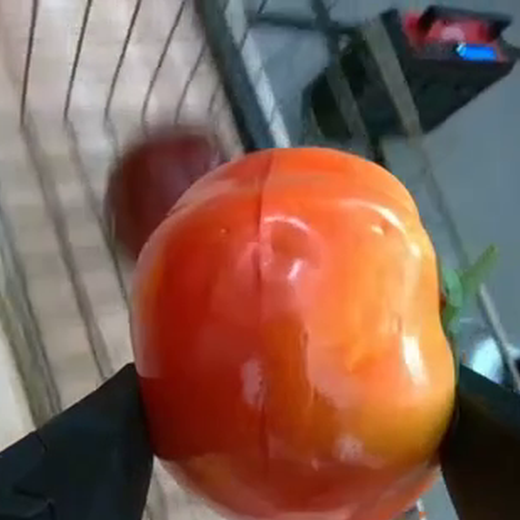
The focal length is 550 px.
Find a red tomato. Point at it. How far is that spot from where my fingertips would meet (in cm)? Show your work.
Where the fingertips would meet: at (309, 392), depth: about 10.9 cm
Red tomato: at (291, 337), depth: about 7.9 cm
Forward = object depth - fingertip depth = 7.9 - 10.9 = -3.0 cm
Right of the fingertips: about -0.5 cm
Down from the fingertips: about -1.3 cm
Distance = sqrt(forward^2 + right^2 + down^2) = sqrt((-3.0)^2 + (-0.5)^2 + (-1.3)^2) = 3.3 cm
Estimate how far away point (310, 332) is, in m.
0.079
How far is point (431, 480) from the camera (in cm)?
9.5
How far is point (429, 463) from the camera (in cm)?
9.0
